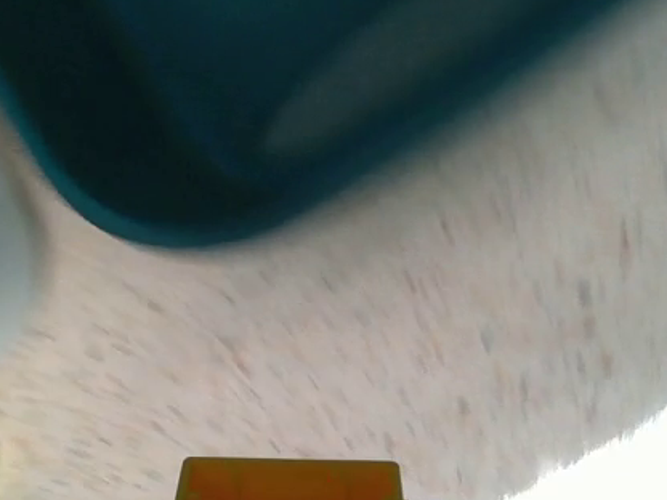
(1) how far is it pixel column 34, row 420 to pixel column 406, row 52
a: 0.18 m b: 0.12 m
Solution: a
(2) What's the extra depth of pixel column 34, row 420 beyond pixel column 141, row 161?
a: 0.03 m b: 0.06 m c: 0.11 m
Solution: b
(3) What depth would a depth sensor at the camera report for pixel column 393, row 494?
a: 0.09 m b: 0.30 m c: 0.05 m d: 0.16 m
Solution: a
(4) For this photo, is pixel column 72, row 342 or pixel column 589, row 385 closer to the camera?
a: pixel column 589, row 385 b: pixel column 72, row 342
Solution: a
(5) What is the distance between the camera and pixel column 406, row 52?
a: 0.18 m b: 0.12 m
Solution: a
